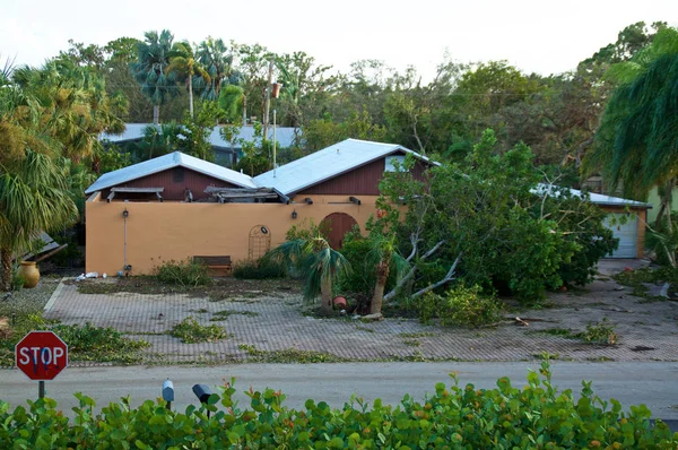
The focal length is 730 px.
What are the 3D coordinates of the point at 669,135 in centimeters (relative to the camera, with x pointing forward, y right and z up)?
(1755, 799, 217)

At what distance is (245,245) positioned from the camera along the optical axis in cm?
2489

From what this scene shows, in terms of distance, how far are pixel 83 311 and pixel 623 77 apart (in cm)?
1571

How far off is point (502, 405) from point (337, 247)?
20093 mm

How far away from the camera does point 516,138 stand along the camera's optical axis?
3925 centimetres

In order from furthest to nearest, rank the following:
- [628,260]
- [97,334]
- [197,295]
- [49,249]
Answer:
[628,260] → [49,249] → [197,295] → [97,334]

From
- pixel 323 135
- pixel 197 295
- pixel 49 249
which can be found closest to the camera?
pixel 197 295

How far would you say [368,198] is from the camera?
27391 mm

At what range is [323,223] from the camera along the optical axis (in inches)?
991

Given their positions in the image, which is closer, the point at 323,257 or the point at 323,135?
the point at 323,257

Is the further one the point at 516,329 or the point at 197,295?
the point at 197,295

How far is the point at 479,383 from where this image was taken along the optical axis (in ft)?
40.1

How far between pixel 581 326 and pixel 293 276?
9.68 meters

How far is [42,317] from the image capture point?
16.8 m

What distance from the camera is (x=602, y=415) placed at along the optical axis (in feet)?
18.5

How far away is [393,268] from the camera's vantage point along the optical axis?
60.3 ft

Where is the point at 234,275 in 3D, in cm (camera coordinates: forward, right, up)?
(2445, -352, -169)

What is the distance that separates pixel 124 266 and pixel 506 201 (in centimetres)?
1261

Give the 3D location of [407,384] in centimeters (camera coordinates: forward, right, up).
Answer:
(1209, 114, -266)

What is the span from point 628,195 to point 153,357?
13637mm

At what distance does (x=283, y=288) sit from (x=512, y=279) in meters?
7.00

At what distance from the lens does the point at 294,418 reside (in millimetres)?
5715

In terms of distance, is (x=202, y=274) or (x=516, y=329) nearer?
(x=516, y=329)
